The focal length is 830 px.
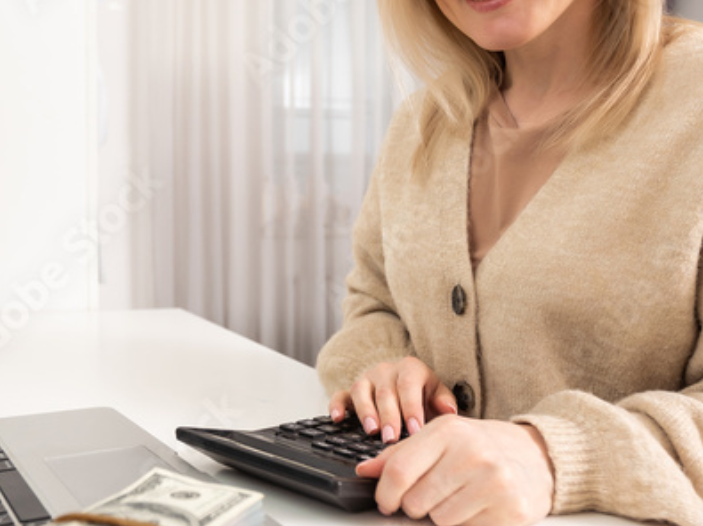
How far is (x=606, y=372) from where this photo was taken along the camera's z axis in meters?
0.86

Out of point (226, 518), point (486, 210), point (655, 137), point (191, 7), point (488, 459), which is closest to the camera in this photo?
point (226, 518)

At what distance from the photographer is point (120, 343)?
3.79 feet

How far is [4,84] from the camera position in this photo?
139cm

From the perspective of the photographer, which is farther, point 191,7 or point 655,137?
point 191,7

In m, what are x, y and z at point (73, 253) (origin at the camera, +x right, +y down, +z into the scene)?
(-0.51, -0.02, 1.47)

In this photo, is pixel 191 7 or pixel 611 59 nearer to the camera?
pixel 611 59

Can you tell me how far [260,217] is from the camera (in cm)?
327

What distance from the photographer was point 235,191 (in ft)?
10.5

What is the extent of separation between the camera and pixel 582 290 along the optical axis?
0.83 metres

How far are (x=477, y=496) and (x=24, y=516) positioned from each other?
26 centimetres

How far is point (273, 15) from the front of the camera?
3263 millimetres

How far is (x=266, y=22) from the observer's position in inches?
127

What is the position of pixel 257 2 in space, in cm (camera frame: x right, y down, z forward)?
(-38, -101, 322)

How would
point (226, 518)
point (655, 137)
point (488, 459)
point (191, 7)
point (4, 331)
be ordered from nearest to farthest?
point (226, 518) → point (488, 459) → point (655, 137) → point (4, 331) → point (191, 7)

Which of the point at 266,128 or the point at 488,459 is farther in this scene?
the point at 266,128

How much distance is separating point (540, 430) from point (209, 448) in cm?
23

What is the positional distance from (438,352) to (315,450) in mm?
379

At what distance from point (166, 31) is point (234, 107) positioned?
0.38 m

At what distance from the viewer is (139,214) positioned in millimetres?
3076

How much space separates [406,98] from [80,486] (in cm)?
88

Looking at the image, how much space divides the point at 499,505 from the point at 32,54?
1.23 meters

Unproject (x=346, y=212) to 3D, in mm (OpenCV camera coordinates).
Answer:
(-39, -207, 3429)
